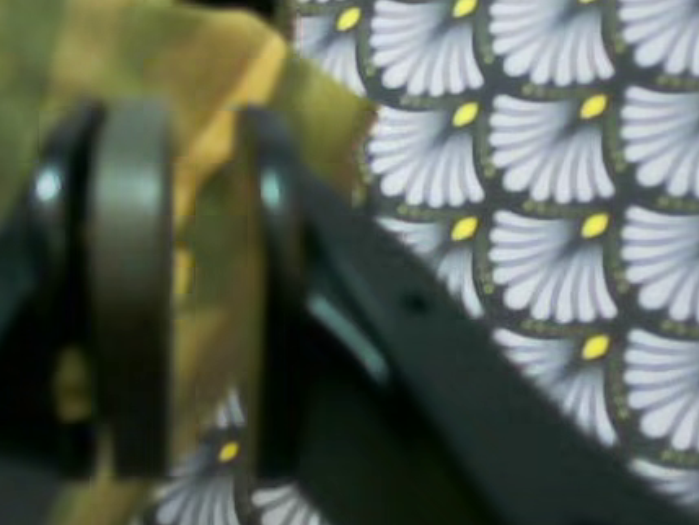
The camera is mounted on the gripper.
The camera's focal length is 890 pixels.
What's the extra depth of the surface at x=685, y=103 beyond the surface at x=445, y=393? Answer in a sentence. My estimate is 13.5 cm.
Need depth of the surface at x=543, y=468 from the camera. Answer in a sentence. I'd say 6.8 cm.
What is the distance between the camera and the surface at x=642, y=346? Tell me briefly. Close to 20.8 cm.
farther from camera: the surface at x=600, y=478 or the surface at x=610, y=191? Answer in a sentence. It's the surface at x=610, y=191.
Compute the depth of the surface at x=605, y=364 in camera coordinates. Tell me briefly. 20.9 cm or so.
